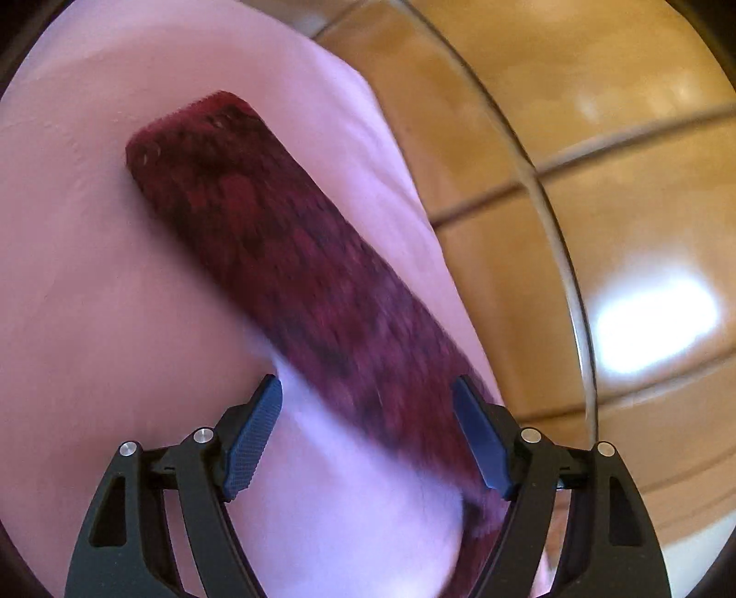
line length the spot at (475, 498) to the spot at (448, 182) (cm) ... 35.4
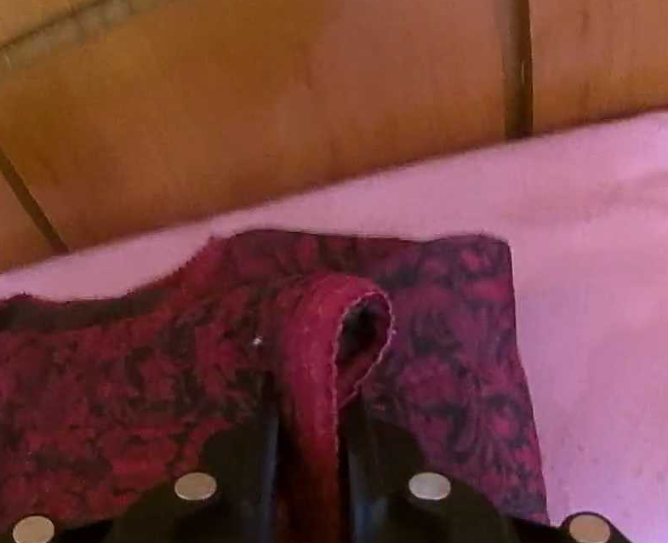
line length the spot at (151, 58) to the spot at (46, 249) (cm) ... 19.8
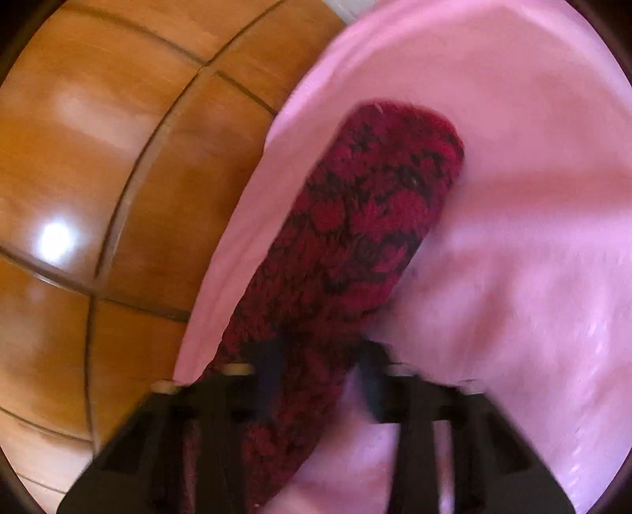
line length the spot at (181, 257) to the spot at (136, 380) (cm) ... 27.4
